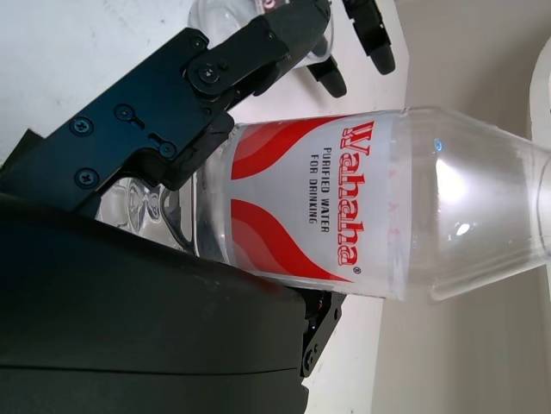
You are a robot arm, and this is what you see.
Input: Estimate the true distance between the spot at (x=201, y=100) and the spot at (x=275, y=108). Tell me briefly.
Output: The 3D distance between the spot at (x=201, y=100) and the spot at (x=275, y=108) comes to 269 mm.
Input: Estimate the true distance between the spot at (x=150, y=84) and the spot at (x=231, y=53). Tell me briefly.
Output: The 3D distance between the spot at (x=150, y=84) and the spot at (x=231, y=53) comes to 21 mm.
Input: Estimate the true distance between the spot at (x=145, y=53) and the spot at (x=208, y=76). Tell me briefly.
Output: The 3D distance between the spot at (x=145, y=53) and the spot at (x=208, y=76) comes to 162 mm.
